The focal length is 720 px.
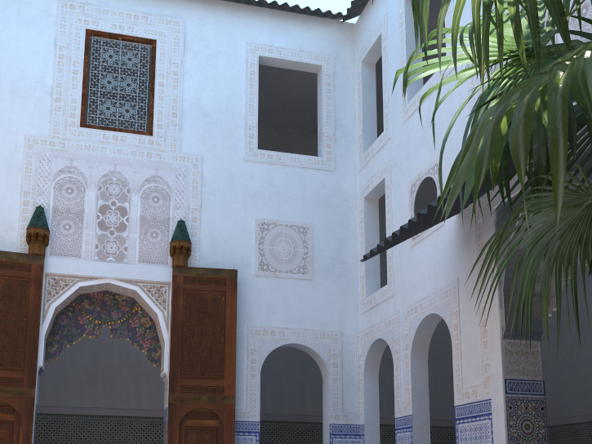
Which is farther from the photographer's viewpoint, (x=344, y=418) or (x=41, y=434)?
(x=41, y=434)

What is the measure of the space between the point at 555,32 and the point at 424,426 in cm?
335

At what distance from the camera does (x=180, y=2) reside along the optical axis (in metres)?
7.27

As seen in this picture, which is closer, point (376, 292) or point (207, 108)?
point (376, 292)

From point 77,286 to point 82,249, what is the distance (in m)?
0.33

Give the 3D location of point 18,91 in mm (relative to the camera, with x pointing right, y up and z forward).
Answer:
(-2450, 1134, 6480)

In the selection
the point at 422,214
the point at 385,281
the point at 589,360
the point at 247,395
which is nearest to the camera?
the point at 422,214

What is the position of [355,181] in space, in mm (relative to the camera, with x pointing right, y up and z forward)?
(573, 376, 7178)

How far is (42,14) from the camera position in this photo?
6807 millimetres

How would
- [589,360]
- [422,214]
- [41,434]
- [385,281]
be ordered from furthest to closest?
[385,281]
[589,360]
[41,434]
[422,214]

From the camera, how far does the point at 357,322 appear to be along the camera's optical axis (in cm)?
668

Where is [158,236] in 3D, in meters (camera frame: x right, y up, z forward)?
(-1.22, -0.13, 6.39)

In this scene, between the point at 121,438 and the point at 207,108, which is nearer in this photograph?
the point at 207,108

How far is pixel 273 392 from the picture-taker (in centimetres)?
853

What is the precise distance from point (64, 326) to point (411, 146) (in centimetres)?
333

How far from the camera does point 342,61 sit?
7596 mm

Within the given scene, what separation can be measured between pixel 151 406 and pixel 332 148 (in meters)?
3.57

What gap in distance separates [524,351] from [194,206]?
3.31 metres

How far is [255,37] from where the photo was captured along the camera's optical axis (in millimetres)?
7394

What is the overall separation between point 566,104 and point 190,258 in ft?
15.9

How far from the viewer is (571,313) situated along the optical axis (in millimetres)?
8897

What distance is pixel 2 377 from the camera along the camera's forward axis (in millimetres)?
5503

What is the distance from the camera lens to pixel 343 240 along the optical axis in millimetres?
6924
